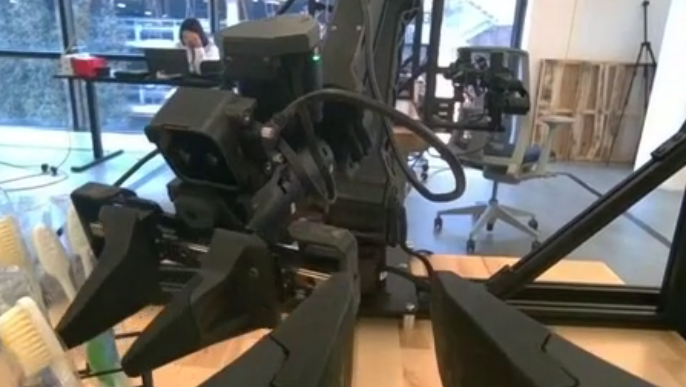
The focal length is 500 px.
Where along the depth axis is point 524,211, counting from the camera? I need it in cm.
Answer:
335.7
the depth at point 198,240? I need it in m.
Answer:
0.286
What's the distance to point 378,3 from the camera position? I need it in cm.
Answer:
46.7
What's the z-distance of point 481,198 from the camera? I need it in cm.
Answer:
345.9
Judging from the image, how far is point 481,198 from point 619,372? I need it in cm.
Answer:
352.1
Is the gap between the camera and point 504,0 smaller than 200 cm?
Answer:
No
